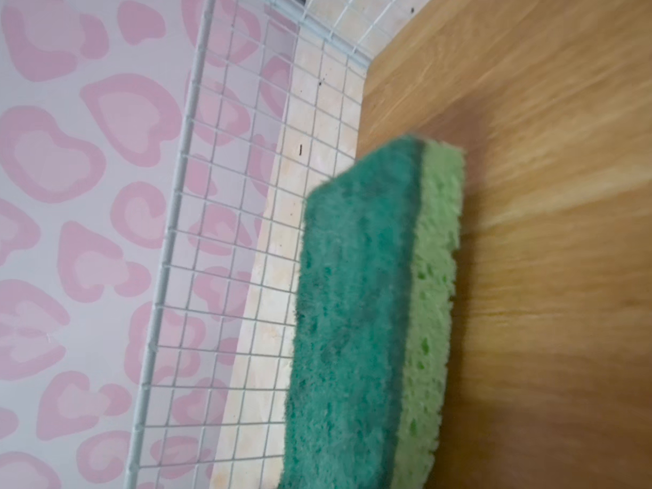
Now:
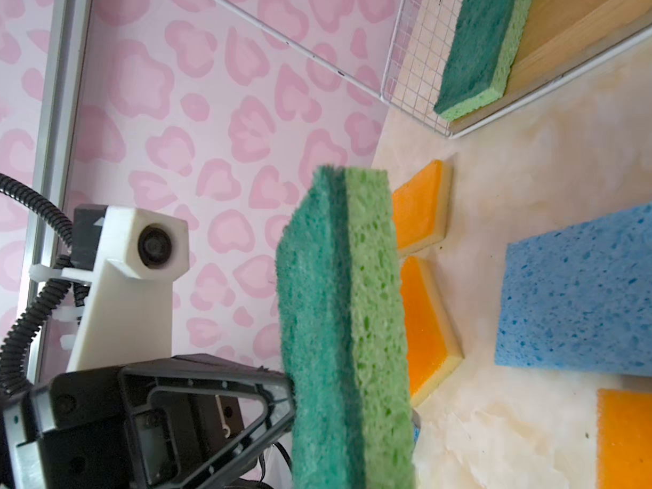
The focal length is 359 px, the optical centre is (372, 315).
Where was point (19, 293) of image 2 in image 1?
out of view
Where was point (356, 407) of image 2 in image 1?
moved
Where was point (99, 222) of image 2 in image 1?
out of view
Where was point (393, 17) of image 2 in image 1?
[248, 135]
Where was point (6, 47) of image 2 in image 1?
out of view
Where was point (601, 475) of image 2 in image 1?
out of view
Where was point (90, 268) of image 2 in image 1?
moved
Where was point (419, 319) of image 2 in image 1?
out of view
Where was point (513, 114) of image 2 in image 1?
out of view
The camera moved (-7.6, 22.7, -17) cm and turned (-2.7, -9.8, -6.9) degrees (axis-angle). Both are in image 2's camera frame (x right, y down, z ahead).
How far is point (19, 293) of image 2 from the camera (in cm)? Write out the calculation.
Match in image 1: out of view, so can't triangulate
Depth ≈ 51.5 cm
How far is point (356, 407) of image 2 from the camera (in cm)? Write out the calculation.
Match in image 1: it moved, so can't triangulate
Depth ≈ 9.3 cm
